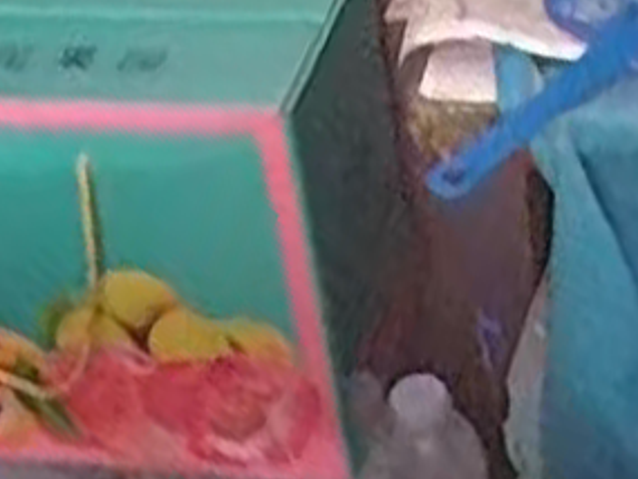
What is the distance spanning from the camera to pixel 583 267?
640 millimetres

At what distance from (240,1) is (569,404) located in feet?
0.836

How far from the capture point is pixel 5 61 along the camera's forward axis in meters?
0.770

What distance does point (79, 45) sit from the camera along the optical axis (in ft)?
2.540

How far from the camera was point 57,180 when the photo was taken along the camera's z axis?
2.513 ft

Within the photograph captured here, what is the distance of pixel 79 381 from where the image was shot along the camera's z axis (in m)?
0.849

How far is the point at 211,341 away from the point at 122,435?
92 millimetres

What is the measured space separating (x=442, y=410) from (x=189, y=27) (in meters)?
0.281

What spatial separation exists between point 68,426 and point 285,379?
0.129 metres

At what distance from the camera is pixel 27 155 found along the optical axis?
762 millimetres

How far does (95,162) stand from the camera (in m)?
0.755

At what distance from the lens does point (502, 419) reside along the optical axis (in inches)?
36.22

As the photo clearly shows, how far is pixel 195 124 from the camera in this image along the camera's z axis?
73.0 cm

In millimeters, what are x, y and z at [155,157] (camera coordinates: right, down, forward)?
(-72, -36, 746)

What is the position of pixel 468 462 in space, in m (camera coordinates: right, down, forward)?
(0.085, 0.127, 0.935)

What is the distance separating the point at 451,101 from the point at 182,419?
0.321 metres

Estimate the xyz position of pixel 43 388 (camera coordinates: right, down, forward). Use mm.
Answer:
(-138, 75, 864)
